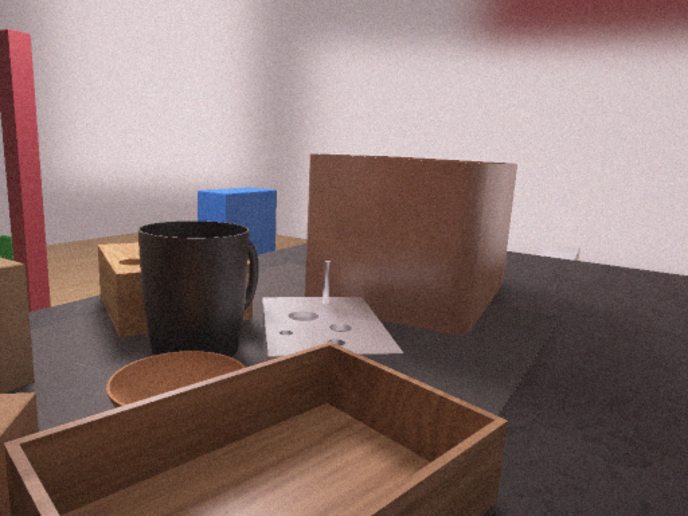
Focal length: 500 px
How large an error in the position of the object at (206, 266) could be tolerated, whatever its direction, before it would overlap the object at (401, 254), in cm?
10.0
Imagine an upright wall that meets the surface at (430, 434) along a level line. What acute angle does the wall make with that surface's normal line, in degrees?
90
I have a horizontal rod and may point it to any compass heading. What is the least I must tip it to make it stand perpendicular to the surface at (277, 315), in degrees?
90
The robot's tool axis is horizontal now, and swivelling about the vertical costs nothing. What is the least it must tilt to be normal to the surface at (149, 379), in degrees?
38
